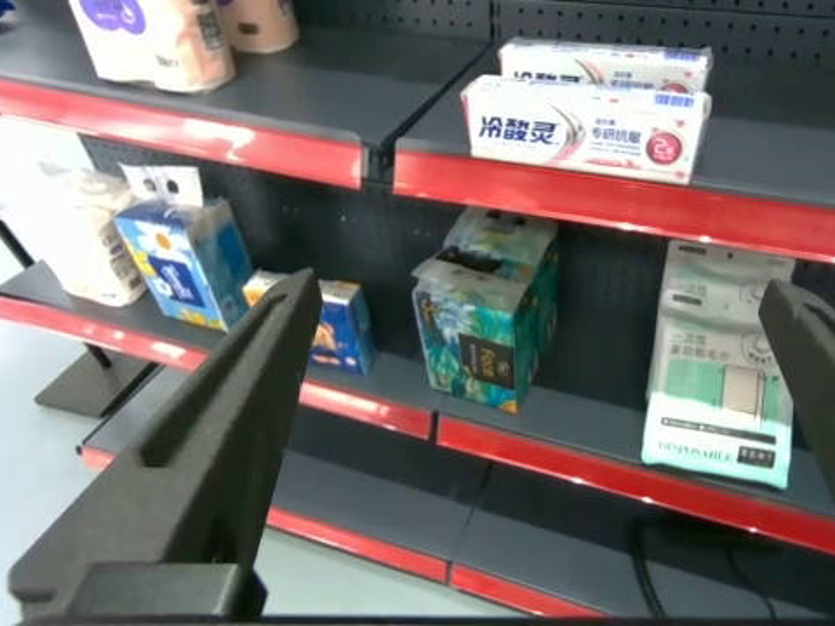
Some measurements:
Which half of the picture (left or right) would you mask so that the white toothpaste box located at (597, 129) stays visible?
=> Left.
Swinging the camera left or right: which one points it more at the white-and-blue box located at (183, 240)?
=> Left.
